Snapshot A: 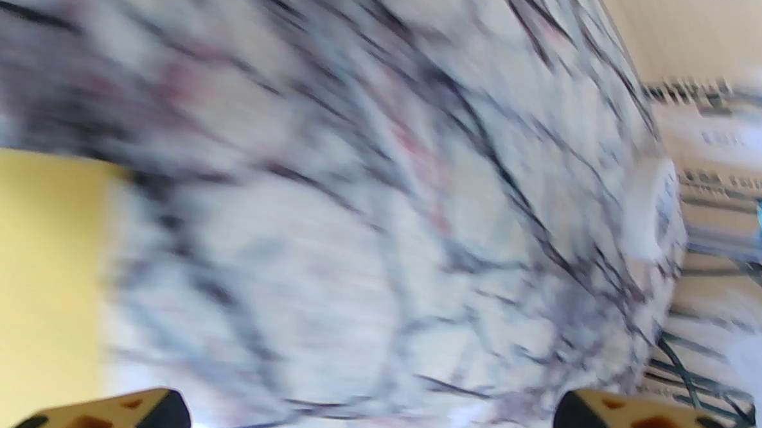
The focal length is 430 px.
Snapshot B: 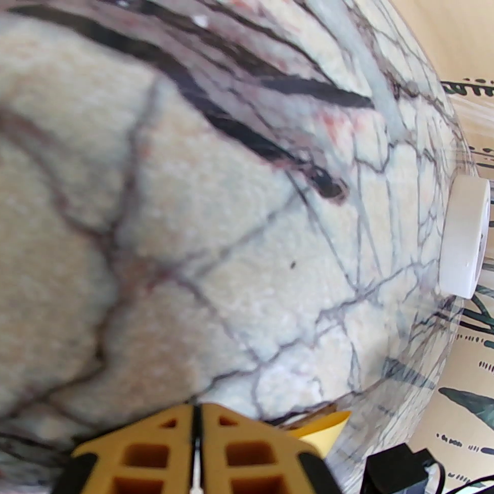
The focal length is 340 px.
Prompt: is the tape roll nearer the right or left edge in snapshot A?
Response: right

